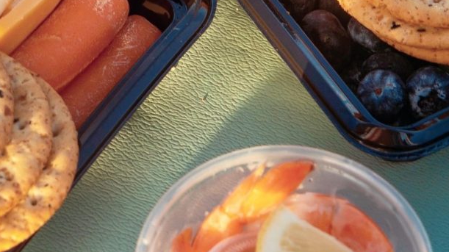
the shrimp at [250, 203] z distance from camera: 0.398 m
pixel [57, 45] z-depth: 0.432 m
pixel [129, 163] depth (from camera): 0.442 m
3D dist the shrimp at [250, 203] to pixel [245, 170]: 0.013 m
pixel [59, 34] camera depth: 0.434 m
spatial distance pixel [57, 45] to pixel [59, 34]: 0.004 m
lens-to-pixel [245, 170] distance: 0.408 m
